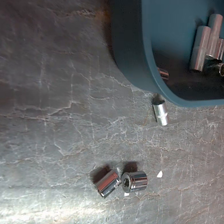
Of pixel 33,202 and the lone socket near 161,113, the one with the larger depth is the lone socket near 161,113.
Measured from the camera, pixel 218,28 is 21.9 cm away.
Between pixel 79,130 and pixel 145,219, the lens is nearest to pixel 79,130.
For pixel 19,26 versus pixel 75,220, closer to the camera is pixel 19,26.
